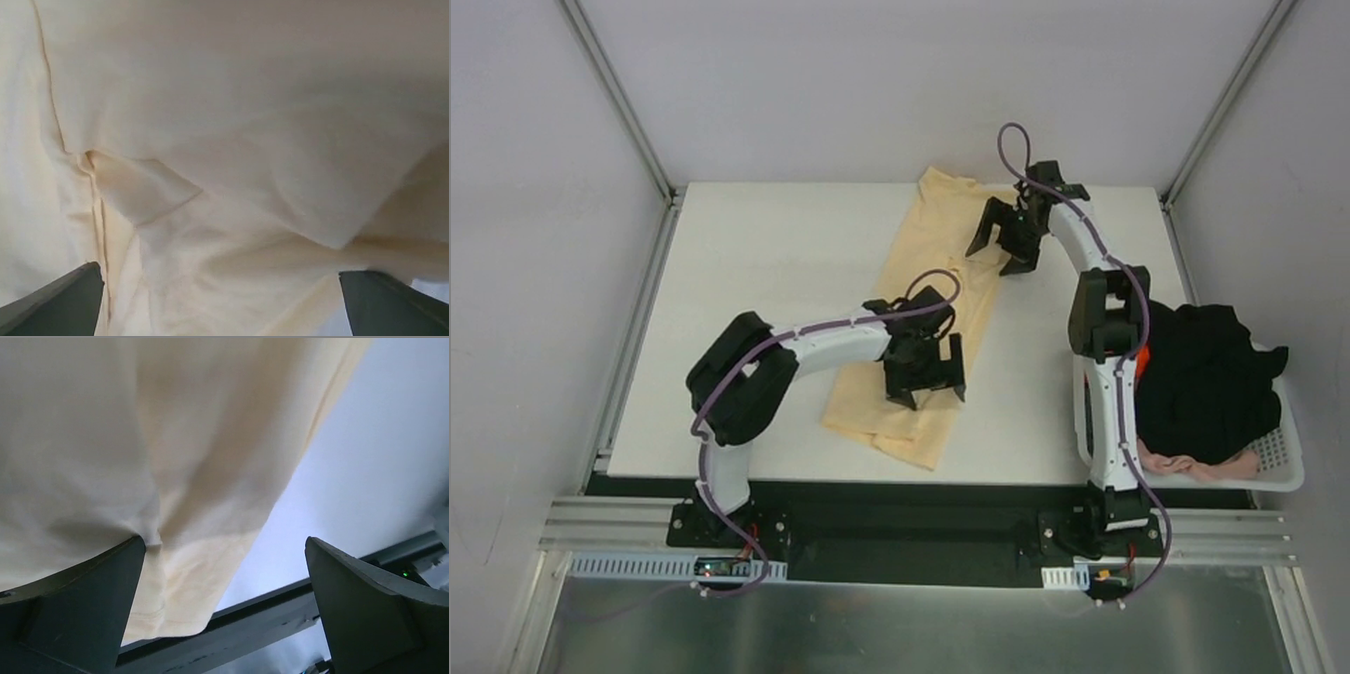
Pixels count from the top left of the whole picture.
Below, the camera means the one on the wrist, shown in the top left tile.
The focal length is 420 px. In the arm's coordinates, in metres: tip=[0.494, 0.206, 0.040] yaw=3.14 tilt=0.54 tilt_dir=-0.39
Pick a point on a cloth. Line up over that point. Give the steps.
Cloth: pixel (256, 172)
Spot straight below the gripper: (239, 247)
Error right in the image: about 0.005 m
Error up in the image: about 0.032 m
Image right, in the arm's axes = (cos(yaw), sin(yaw)) = (cos(3.14), sin(3.14)) = (-1.000, 0.002)
Image up, in the arm's axes = (-sin(yaw), cos(yaw)) = (-0.002, -1.000)
Move = error right * image right + error up * image up = 0.005 * (-1.000, 0.002) + 0.032 * (-0.002, -1.000) = (-0.005, -0.032) m
New position = tip + move = (0.494, 0.206) + (-0.005, -0.032) = (0.489, 0.174) m
Distance to move = sqrt((-0.005)^2 + (-0.032)^2) = 0.032 m
Lined up to begin with (within 0.02 m)? 0.032 >= 0.02, so no
